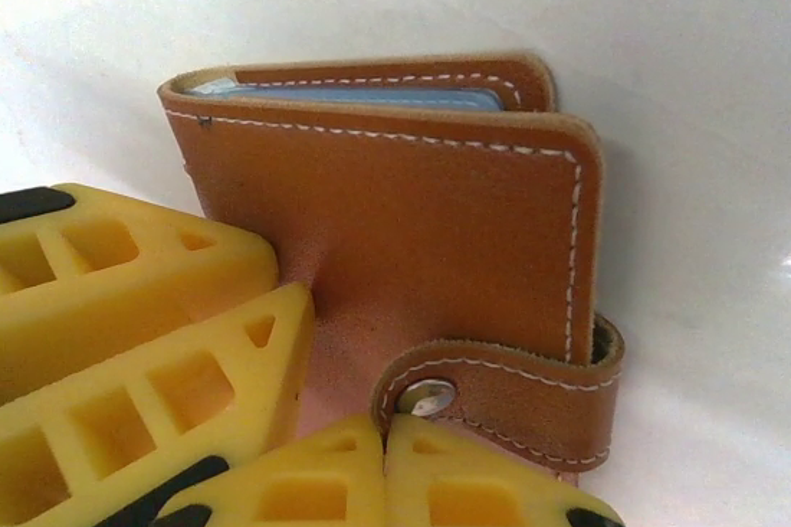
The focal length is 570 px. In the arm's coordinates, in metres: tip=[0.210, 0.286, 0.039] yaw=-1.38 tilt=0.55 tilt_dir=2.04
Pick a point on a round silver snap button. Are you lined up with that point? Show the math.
Round silver snap button: at (427, 396)
Spot straight below the gripper: (456, 343)
Error right in the picture ≈ 0.005 m, after correcting for the viewing angle (in raw pixels, the point is left of the landing spot)
Error up in the picture ≈ 0.011 m, after correcting for the viewing angle (in raw pixels, the point is below the landing spot)
Picture right, in the arm's axes = (cos(yaw), sin(yaw)) = (cos(-1.38), sin(-1.38)) = (0.190, -0.982)
Picture up, in the arm's axes = (-sin(yaw), cos(yaw)) = (0.982, 0.190)
Move = error right · picture right + error up · picture up = 0.005 · (0.190, -0.982) + 0.011 · (0.982, 0.190) = (0.012, -0.003) m
Target = tip + move = (0.210, 0.286) + (0.012, -0.003) = (0.222, 0.283) m
Length of the move = √(0.012² + (-0.003)²) = 0.012 m
Lined up (within 0.02 m)? 0.012 < 0.02, so yes
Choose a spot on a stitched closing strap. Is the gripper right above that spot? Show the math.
Stitched closing strap: at (512, 392)
Spot straight below the gripper: (456, 343)
Error right in the picture ≈ 0.017 m
Error up in the picture ≈ 0.015 m, after correcting for the viewing angle (in raw pixels, the point is below the landing spot)
Picture right, in the arm's axes = (cos(yaw), sin(yaw)) = (cos(-1.38), sin(-1.38)) = (0.190, -0.982)
Picture up, in the arm's axes = (-sin(yaw), cos(yaw)) = (0.982, 0.190)
Move = error right · picture right + error up · picture up = 0.017 · (0.190, -0.982) + 0.015 · (0.982, 0.190) = (0.018, -0.014) m
Target = tip + move = (0.210, 0.286) + (0.018, -0.014) = (0.228, 0.272) m
Length of the move = √(0.018² + (-0.014)²) = 0.023 m
Lined up (within 0.02 m)? 0.023 ≥ 0.02, so no
